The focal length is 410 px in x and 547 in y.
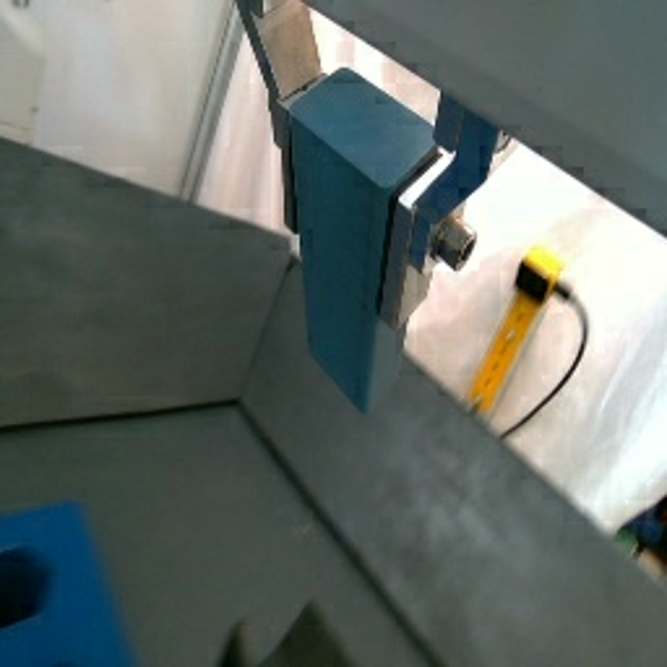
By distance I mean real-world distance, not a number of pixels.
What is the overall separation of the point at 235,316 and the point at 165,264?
0.116 m

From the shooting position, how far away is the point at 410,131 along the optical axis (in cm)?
12.5

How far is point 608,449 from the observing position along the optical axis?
1.579ft

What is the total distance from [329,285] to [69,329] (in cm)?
36.1

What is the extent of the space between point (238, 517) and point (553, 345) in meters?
0.441

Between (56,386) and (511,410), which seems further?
(511,410)

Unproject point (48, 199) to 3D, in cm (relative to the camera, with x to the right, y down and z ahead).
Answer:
(-27.9, -10.4, 40.6)

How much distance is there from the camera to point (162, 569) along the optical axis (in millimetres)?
341

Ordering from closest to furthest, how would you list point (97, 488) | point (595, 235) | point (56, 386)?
point (97, 488) < point (56, 386) < point (595, 235)

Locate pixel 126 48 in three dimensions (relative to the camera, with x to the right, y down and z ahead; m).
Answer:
(-0.382, -0.416, 0.775)

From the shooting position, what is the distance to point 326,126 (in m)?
0.125

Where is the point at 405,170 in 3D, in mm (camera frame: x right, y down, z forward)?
(23, -35, 116)

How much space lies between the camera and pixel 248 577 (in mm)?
377

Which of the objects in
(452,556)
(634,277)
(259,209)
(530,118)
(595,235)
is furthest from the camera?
(259,209)

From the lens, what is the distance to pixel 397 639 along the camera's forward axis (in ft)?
1.341

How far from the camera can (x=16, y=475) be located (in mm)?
337

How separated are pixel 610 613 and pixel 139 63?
982 mm

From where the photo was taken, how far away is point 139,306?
472 mm

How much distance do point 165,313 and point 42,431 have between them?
0.162 meters

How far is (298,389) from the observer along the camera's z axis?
569mm

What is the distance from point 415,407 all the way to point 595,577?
0.758 feet

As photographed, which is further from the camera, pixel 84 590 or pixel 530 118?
pixel 84 590

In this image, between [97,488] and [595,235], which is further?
[595,235]
